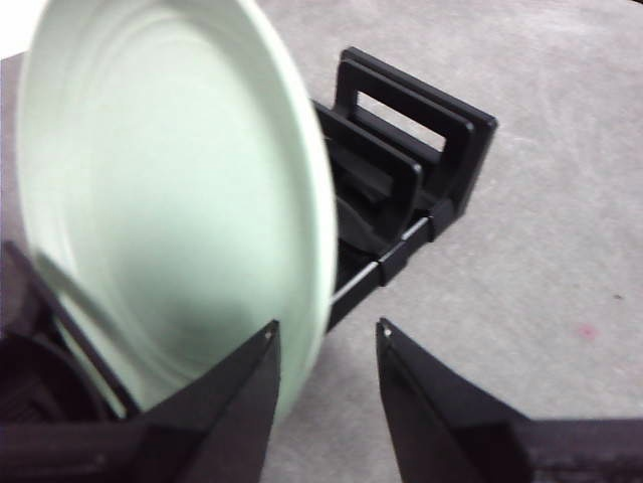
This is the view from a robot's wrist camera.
TCP to the plate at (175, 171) along tool axis: 2.8 inches.
claw alignment to the plate: 2.4 inches to the left, 1.4 inches up.
